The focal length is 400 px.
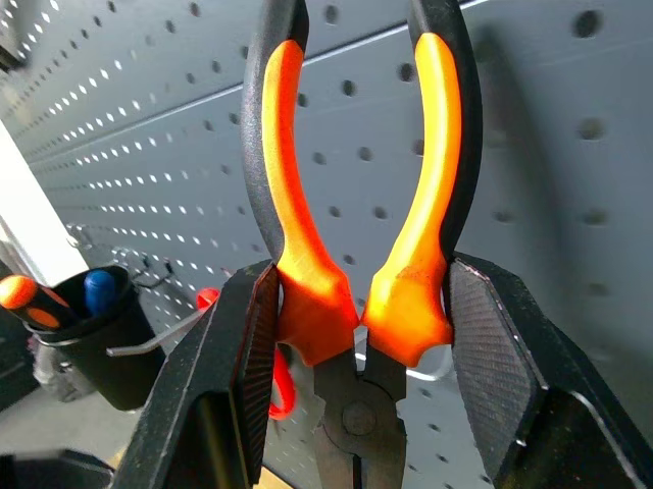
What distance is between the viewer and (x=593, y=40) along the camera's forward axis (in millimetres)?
94

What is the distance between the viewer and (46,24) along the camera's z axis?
28.8 centimetres

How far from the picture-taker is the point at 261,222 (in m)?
0.091

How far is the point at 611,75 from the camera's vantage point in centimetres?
9.5

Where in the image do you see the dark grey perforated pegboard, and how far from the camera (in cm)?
(571, 152), 10.7 cm

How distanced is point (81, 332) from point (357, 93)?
0.924 ft

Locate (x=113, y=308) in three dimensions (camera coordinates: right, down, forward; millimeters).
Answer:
(-165, 52, 316)

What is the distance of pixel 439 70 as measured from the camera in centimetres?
8.5

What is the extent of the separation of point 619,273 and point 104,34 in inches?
11.17

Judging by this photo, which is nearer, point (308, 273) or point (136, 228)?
point (308, 273)

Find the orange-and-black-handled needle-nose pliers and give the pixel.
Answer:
(309, 270)

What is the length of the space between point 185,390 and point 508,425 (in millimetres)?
53

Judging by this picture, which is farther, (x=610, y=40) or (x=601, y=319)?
(x=601, y=319)

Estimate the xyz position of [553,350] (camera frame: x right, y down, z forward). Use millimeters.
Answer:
(37, 17, 63)

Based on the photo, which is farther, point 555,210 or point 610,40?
point 555,210

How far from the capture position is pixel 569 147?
0.106 metres

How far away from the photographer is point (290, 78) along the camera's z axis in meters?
0.089

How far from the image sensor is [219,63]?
185 millimetres
